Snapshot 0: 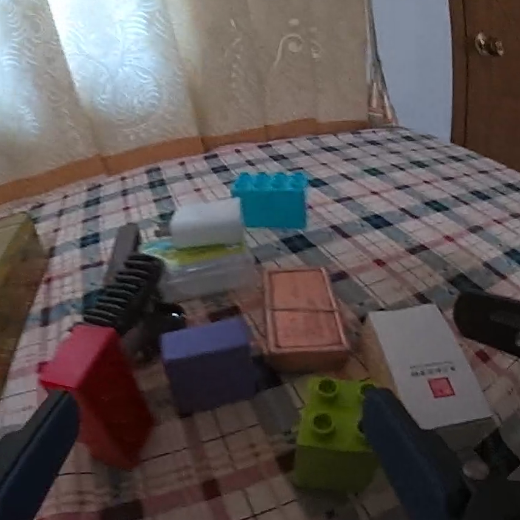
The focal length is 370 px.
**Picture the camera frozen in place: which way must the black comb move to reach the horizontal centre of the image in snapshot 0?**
right

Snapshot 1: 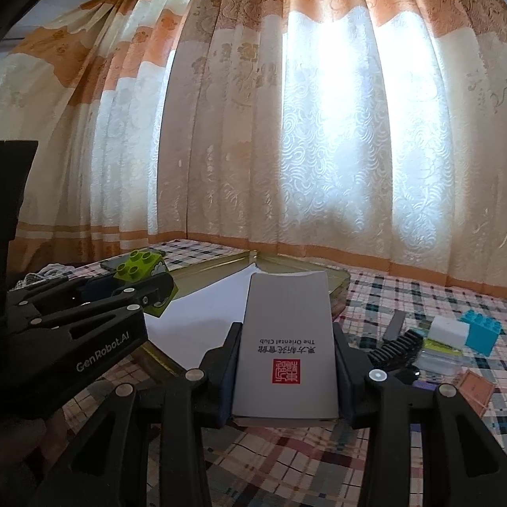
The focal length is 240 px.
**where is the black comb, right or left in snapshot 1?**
right

